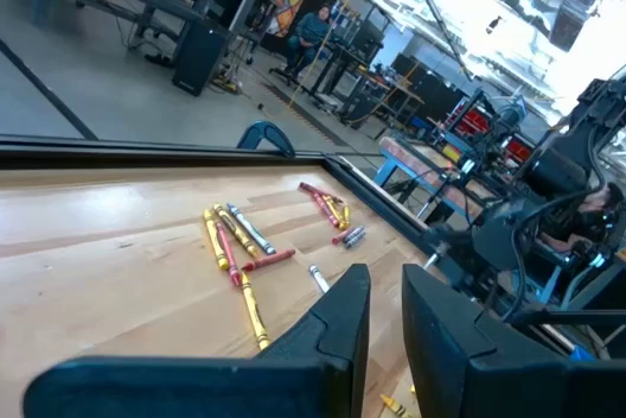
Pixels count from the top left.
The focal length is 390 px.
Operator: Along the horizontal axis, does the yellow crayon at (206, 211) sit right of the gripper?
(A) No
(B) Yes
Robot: A
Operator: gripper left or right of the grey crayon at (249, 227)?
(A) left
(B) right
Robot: B
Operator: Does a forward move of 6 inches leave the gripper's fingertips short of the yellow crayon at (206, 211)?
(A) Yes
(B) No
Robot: A
